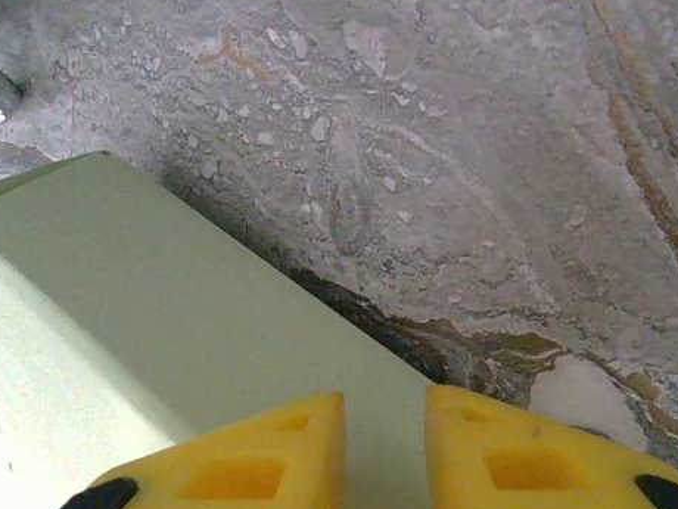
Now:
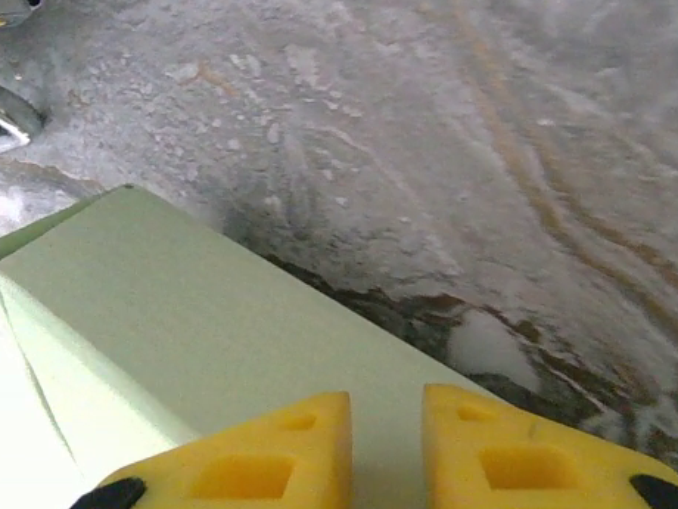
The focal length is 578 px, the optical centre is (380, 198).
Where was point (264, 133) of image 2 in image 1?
[307, 128]
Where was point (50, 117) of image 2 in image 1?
[30, 91]
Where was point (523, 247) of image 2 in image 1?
[651, 290]
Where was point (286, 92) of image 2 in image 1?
[340, 80]
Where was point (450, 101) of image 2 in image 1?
[571, 105]
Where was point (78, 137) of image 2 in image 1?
[65, 117]
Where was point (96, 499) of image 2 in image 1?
on the gripper
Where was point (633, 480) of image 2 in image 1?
on the gripper
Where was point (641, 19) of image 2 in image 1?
out of view
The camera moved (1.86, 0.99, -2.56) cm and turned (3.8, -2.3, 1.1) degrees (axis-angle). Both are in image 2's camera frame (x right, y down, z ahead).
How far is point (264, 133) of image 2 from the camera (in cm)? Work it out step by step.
In image 1: (307, 128)
Lens distortion: small
Corrected for the turn = (307, 128) rotated by (-3.8, 2.3, -1.1) degrees = (330, 168)
Parallax in x = 330 − 264 = 66 px
Pixels from centre = 330 − 380 = -50 px
Depth = (focal length × move right − pixels from centre × move ahead) ÷ parallax = (578 × 1.86 − (-50) × (-2.56)) ÷ 66 = (1075.08 − 128) ÷ 66 = 947.08 ÷ 66 = 14.3 cm
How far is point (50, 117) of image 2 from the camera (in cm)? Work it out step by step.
In image 1: (30, 91)
Lens distortion: small
Corrected for the turn = (30, 91) rotated by (-3.8, 2.3, -1.1) degrees = (63, 138)
Parallax in y = 138 − 117 = 21 px
Pixels from centre = 138 − 198 = -60 px
Depth = (focal length × move down − pixels from centre × move ahead) ÷ parallax = (578 × 0.99 − (-60) × (-2.56)) ÷ 21 = (572.22 − 153.6) ÷ 21 = 418.62 ÷ 21 = 19.9 cm
